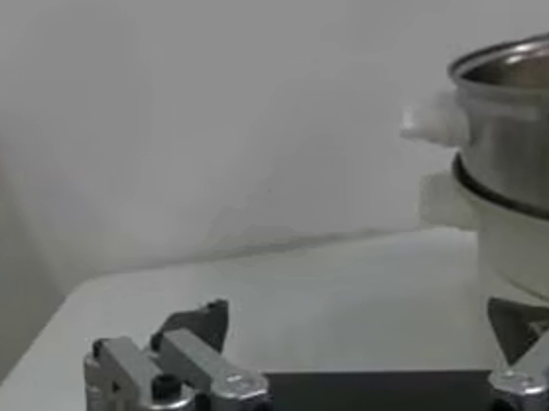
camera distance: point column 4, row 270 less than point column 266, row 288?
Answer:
Nope.
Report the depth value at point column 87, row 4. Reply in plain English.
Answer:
Roughly 68.7 cm from the viewpoint.
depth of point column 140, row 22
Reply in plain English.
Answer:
Depth: 68.9 cm.
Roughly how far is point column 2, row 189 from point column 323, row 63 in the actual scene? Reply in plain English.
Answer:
Roughly 39.1 cm.
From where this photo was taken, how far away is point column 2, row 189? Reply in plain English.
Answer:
It's about 76.0 cm away.
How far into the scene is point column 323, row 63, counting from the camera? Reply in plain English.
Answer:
It's roughly 68.9 cm from the lens.
